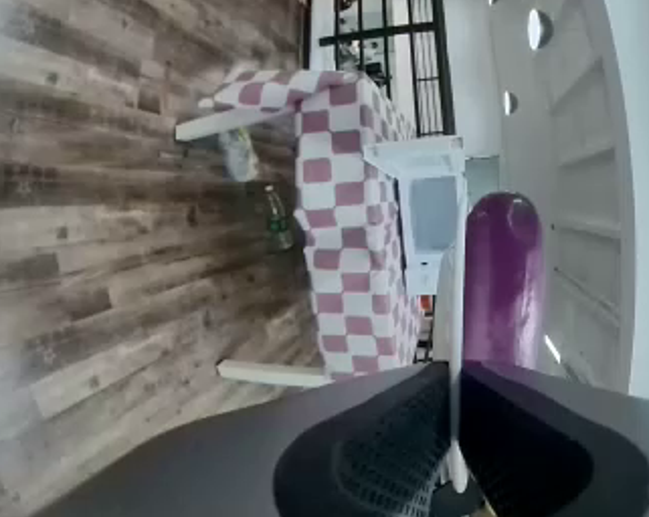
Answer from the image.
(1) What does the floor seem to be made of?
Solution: Wood or wood-look planks
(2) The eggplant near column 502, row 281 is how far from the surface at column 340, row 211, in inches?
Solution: 29.7in.
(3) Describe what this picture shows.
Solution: In a sideways view of a room, a dark gripper holds a thin white plate-like object with a shiny purple eggplant-shaped item on it, near a table with a pink and white checkered cloth and a white box-like appliance.
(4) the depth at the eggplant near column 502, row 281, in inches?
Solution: 4.7in.
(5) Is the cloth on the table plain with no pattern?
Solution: No, the cloth has a checkered pattern.
